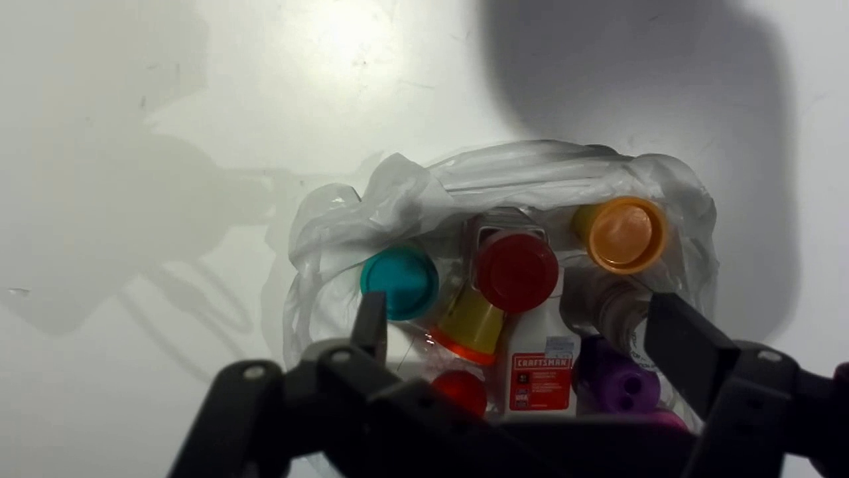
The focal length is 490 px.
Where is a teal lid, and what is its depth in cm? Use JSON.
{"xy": [399, 283], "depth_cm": 31.3}
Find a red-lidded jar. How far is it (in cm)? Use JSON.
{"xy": [517, 272], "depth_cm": 28.1}
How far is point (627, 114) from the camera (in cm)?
34.5
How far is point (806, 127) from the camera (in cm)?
34.9
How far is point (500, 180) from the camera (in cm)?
30.6
